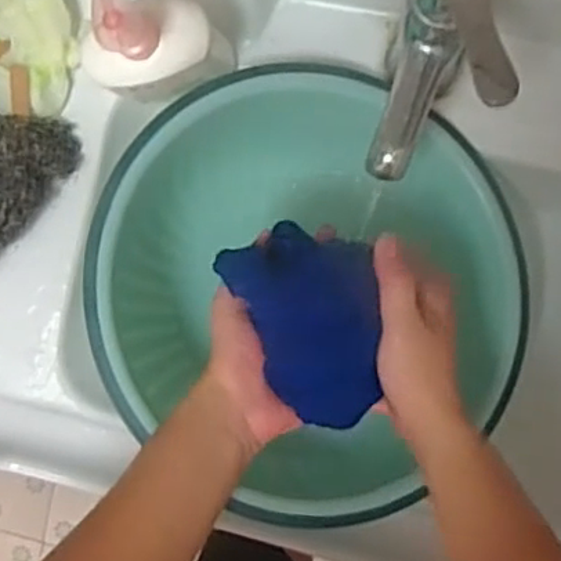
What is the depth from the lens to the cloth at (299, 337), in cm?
53.7
